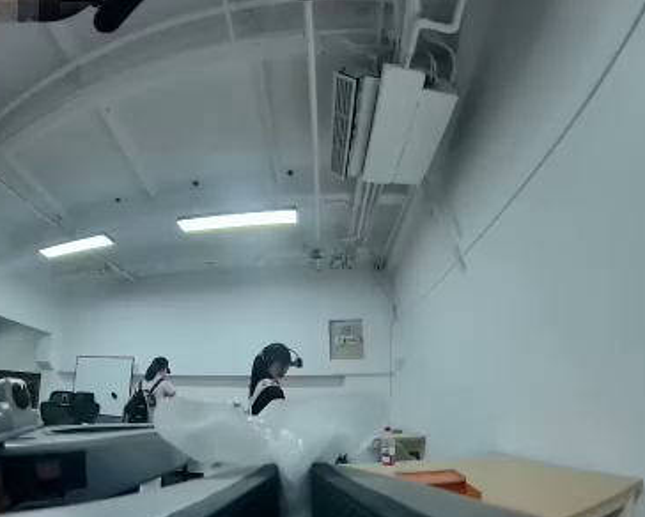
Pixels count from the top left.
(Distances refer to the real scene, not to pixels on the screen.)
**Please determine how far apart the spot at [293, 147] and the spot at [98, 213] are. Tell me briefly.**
Close to 8.8 feet.

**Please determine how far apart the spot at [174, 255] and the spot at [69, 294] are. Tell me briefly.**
Close to 8.4 feet.

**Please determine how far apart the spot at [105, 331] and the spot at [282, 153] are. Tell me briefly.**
Close to 12.6 feet.

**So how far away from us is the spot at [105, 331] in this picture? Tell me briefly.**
It's roughly 11.3 feet from the lens.

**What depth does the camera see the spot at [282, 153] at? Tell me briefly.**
Depth: 9.1 feet.

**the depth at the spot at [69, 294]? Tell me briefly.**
12.3 feet from the camera.

